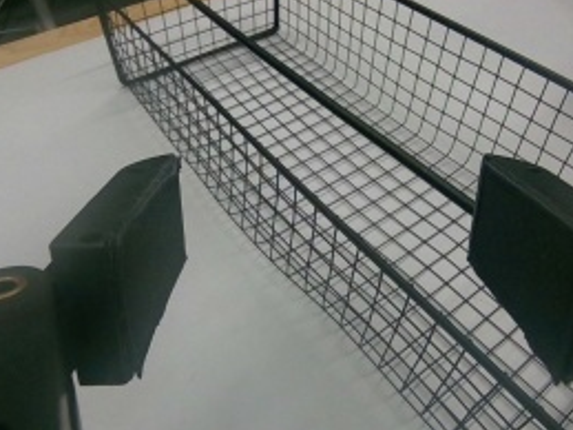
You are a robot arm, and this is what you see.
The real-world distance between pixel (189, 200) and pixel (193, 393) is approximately 11.7 centimetres.
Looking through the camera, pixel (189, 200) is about 29.1 centimetres away.
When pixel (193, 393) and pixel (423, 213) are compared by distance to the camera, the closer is pixel (193, 393).
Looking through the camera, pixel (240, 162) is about 31.3 centimetres away.
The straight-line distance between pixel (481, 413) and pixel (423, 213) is 11.4 centimetres.
